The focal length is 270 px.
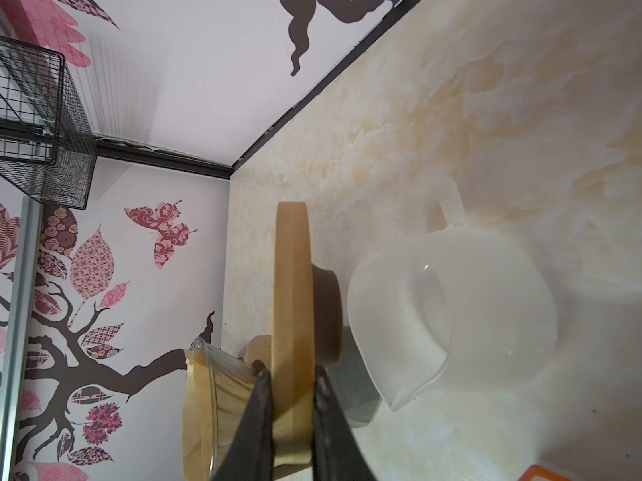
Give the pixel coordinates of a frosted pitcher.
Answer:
[456, 317]

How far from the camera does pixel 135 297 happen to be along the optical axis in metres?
0.672

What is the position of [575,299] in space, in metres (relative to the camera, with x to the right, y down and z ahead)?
(0.142, 0.031, 0.171)

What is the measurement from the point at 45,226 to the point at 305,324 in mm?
812

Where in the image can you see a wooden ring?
(291, 287)

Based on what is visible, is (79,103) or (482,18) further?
(79,103)

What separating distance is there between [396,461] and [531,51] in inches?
12.60

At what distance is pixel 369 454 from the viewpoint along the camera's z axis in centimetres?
28.7

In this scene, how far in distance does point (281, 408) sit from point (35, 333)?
814 millimetres

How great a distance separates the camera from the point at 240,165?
730 mm

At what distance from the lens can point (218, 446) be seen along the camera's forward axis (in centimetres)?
18.1

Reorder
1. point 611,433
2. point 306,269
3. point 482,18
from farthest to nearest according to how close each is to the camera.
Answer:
point 482,18 > point 611,433 > point 306,269

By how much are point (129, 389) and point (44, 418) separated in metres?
0.165

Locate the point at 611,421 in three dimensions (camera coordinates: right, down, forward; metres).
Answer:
(0.146, 0.085, 0.159)

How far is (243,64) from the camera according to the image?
41.2 cm

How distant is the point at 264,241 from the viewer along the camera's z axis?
1.744 ft

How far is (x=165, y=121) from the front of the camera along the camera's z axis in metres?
0.567

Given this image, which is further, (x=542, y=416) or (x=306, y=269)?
(x=542, y=416)

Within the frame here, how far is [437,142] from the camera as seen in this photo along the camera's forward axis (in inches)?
9.58
